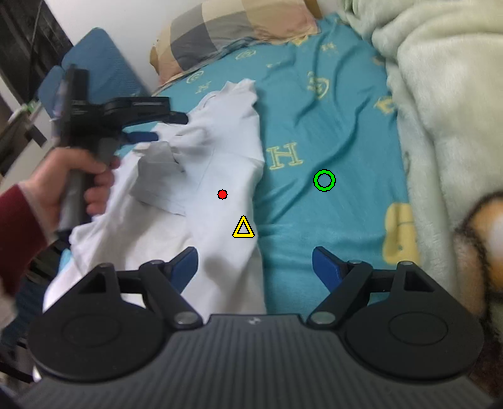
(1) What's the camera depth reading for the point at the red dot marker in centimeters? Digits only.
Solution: 25.9
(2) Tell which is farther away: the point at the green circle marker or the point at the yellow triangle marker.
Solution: point at the green circle marker
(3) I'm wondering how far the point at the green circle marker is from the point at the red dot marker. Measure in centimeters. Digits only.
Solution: 11.5
